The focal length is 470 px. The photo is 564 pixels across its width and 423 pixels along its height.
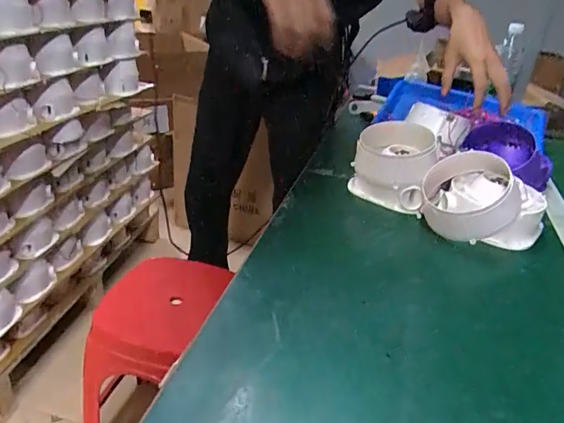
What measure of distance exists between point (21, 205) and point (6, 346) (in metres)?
0.370

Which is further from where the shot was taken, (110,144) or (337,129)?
(110,144)

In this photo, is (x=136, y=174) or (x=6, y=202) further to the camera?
(x=136, y=174)

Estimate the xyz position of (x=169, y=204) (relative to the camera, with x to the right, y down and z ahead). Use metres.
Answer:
(-0.456, -0.028, 1.887)

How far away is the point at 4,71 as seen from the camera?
1122mm

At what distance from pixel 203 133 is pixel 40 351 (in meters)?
0.775

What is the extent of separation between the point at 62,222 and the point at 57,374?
0.410m

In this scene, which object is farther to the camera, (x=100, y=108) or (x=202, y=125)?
(x=100, y=108)

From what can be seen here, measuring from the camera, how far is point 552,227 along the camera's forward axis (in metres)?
0.683

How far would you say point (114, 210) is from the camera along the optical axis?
153.8cm

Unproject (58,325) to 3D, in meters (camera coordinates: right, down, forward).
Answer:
(-0.635, 0.324, 1.323)

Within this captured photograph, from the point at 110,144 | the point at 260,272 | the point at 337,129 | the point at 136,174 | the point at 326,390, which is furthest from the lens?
the point at 136,174

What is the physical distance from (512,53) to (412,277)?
83.8 centimetres

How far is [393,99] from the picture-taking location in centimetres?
102.8

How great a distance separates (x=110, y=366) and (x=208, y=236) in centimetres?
53.3

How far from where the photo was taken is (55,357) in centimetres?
127.0

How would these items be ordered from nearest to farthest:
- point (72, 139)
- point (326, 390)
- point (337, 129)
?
1. point (326, 390)
2. point (337, 129)
3. point (72, 139)

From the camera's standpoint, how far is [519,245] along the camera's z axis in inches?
24.98

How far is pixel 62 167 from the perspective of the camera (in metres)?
1.285

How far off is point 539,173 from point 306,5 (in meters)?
0.468

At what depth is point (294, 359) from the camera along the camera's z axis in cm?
41.8

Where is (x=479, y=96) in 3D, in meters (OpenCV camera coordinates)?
(0.309, -0.179, 0.728)

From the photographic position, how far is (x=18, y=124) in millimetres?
1158
